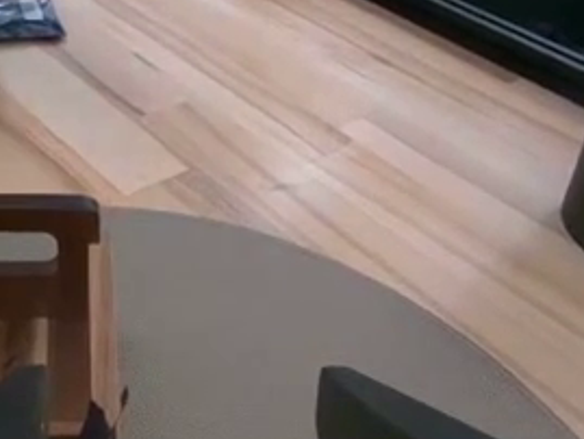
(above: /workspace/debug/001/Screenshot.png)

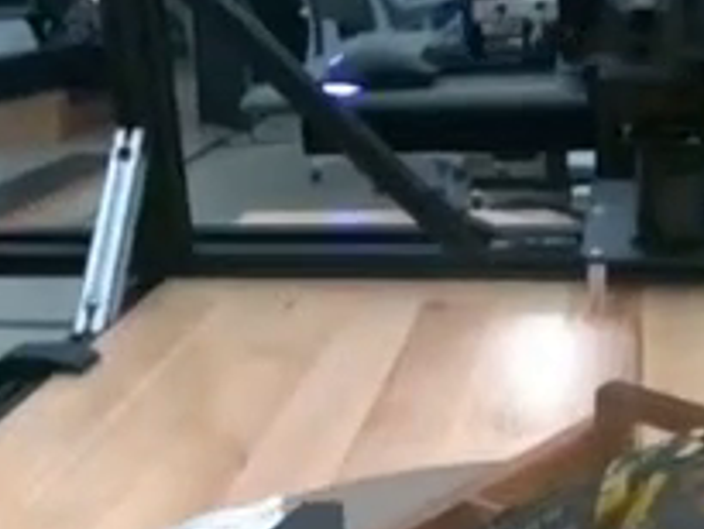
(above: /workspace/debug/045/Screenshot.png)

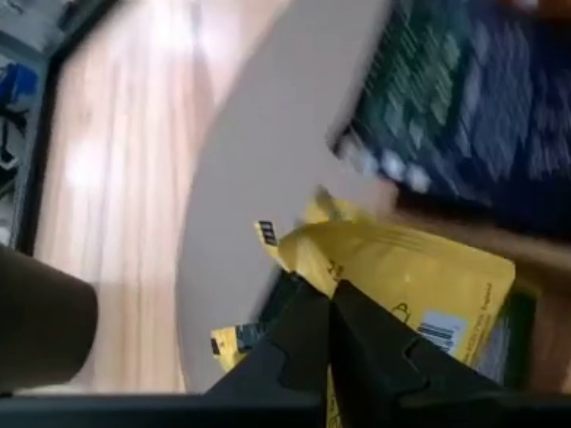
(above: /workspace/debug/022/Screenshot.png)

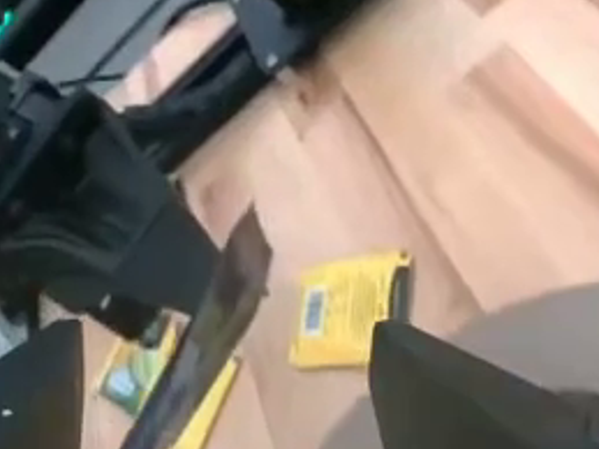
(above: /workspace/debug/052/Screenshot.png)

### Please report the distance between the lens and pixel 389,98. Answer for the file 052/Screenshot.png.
The z-distance from the camera to pixel 389,98 is 50.2 centimetres.

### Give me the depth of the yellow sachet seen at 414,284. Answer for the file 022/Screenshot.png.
The camera sees the yellow sachet seen at 414,284 at a depth of 11.3 centimetres.

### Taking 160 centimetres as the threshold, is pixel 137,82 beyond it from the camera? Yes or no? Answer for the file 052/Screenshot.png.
No

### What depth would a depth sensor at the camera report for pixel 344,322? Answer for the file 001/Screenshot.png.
The depth of pixel 344,322 is 30.7 centimetres.

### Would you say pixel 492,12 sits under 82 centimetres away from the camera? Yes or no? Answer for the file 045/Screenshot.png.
Yes

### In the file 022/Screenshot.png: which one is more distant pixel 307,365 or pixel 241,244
Of the pair pixel 307,365 and pixel 241,244, the one farther out is pixel 241,244.

